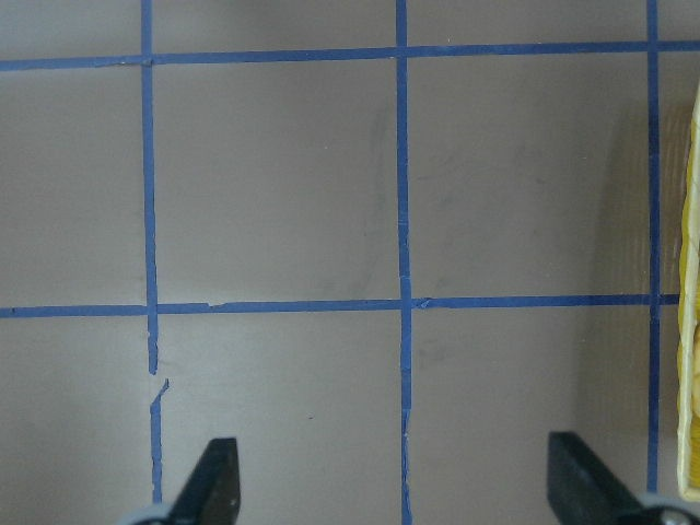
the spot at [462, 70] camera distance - 47.2 centimetres
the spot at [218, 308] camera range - 48.3 centimetres
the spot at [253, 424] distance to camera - 48.7 centimetres
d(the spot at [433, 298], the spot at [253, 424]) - 21.1 centimetres
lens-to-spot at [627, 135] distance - 47.2 centimetres
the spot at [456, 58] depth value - 47.1 centimetres
